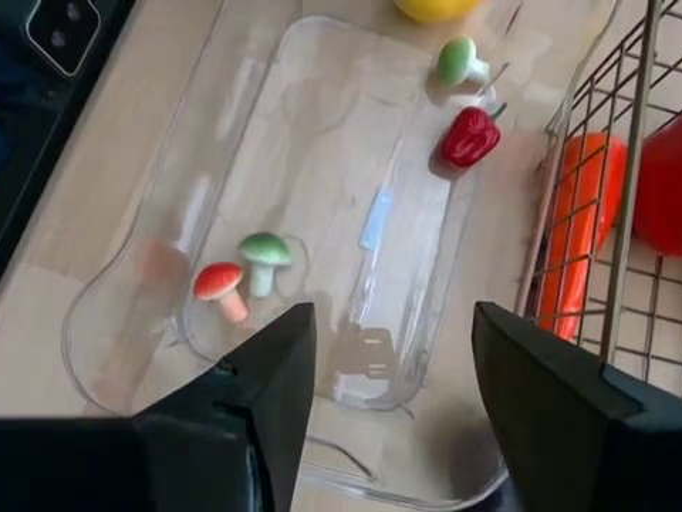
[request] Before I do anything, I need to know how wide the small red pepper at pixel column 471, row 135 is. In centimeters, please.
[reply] 3.7
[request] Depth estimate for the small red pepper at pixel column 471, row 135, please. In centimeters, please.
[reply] 27.0
